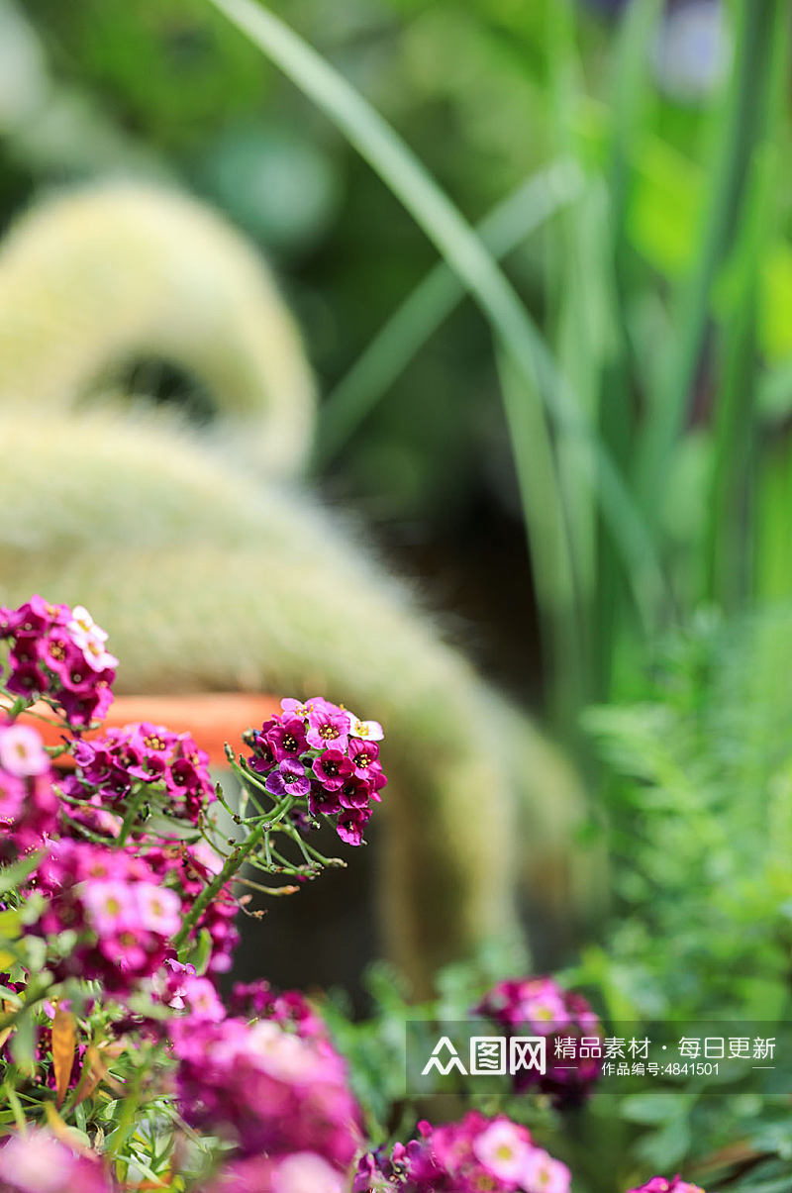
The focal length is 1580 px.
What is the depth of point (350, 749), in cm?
21.3
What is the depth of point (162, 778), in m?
0.216
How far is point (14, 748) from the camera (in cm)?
18.9
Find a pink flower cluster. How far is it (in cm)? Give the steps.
Pixel: (267, 1089)
Edge pixels: (174, 1043), (360, 1137)
Span in pixels = √((360 − 174)² + (1137 − 1043)²) = 208 px
True span ≈ 2.4 cm
Distance = focal length × true span ÷ span in pixels = 1580 × 2.4 ÷ 208 = 18.2 cm
